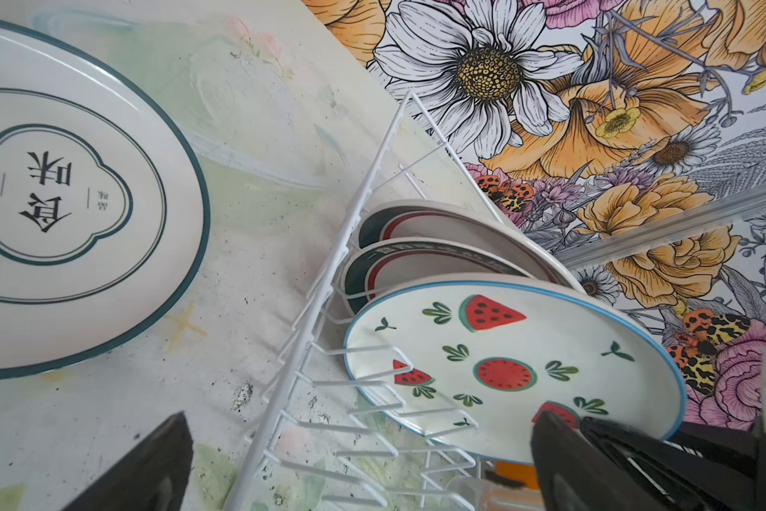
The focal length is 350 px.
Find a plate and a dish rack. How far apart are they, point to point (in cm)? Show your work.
Plate: at (47, 214), depth ~ 19.0 cm
Dish rack: at (443, 458), depth ~ 35.0 cm
Difference across the image ~ 33.5 cm
Depth difference = 35.0 - 19.0 = 16.0 cm
Straight-line distance = sqrt(difference across the image**2 + depth difference**2) = sqrt(33.5**2 + 16.0**2) = 37.1 cm
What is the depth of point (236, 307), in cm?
25.2
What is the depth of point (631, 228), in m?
0.82
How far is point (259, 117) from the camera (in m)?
0.34
